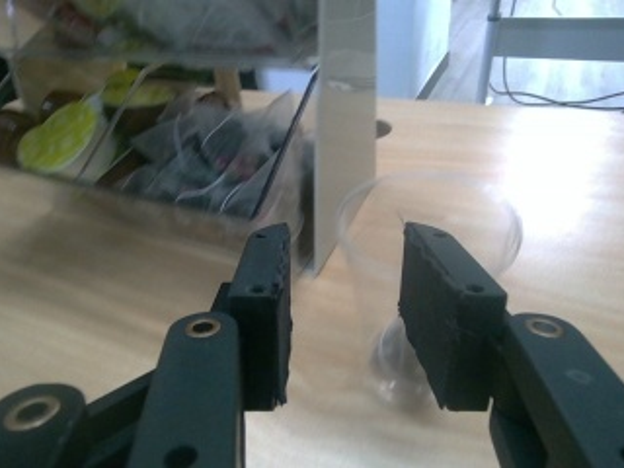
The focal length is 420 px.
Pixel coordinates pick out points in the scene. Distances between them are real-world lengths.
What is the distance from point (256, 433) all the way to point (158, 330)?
3.69 inches

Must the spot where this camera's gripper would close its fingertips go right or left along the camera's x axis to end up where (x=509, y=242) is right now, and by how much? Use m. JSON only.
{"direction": "right", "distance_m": 0.065}

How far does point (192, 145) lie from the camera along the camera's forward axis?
285mm

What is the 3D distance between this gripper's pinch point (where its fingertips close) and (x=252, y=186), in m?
0.142

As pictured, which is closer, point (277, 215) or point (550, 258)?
point (277, 215)

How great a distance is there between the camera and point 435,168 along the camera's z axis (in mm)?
368

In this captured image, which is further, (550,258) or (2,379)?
(550,258)

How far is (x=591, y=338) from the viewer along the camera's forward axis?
222mm

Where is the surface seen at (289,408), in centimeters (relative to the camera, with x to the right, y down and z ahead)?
(-1.1, 8.6, 20.9)

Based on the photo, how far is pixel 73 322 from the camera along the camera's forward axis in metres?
0.267

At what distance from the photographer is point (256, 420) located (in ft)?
0.676

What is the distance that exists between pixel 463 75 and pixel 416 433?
7.881 feet

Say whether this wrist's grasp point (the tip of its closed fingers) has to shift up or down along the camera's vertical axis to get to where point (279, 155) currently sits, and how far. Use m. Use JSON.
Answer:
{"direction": "up", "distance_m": 0.048}

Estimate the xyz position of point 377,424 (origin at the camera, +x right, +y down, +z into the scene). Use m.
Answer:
(0.031, 0.089, 0.198)

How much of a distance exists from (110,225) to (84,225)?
0.024 metres

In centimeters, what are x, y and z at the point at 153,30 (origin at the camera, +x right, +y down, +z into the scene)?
(-9.3, -11.9, 24.6)

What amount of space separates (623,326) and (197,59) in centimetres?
27.6

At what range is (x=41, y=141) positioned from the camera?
0.911ft

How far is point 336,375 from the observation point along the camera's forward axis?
0.723 feet

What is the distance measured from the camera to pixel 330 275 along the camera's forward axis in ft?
0.909

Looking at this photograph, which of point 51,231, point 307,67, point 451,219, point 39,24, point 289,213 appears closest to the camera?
point 451,219

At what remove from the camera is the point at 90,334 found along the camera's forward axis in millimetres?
258

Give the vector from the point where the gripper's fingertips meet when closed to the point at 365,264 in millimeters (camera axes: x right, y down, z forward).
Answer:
(10, 2, 38)

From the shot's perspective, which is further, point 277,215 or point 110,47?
point 110,47

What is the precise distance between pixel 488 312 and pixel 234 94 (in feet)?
0.948

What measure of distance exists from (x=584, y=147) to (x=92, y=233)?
426 millimetres

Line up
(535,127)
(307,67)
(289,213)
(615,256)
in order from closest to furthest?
(307,67) → (289,213) → (615,256) → (535,127)
